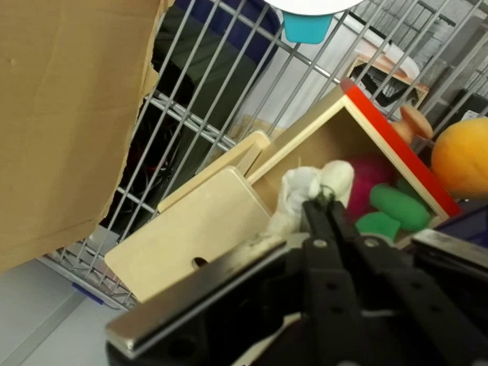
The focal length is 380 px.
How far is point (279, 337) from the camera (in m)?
0.090
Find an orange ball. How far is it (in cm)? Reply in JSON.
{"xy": [479, 158], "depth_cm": 27.8}
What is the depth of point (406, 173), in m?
0.262
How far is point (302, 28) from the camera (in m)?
0.277
